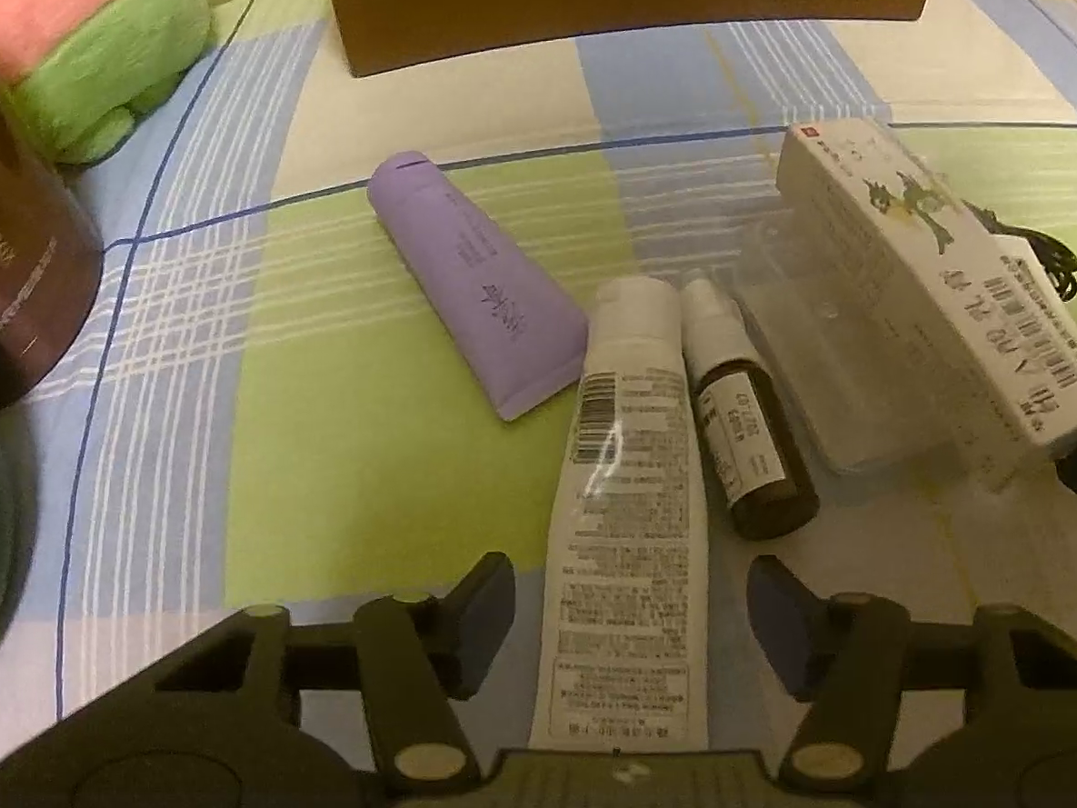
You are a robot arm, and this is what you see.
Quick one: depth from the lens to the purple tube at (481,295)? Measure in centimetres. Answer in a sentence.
The purple tube at (481,295) lies at roughly 21.5 cm from the camera.
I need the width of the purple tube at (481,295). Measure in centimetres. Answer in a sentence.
The real-world width of the purple tube at (481,295) is close to 3.5 cm.
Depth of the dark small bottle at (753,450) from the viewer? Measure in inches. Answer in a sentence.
The dark small bottle at (753,450) has a depth from the camera of 7.0 in.
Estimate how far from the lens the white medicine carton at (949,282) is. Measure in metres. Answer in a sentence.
In this image, the depth of the white medicine carton at (949,282) is roughly 0.167 m.
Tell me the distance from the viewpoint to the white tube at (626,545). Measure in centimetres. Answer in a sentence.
In this image, the depth of the white tube at (626,545) is roughly 17.8 cm.
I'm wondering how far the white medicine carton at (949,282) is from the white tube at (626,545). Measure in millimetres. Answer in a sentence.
The Euclidean distance from the white tube at (626,545) to the white medicine carton at (949,282) measures 113 mm.
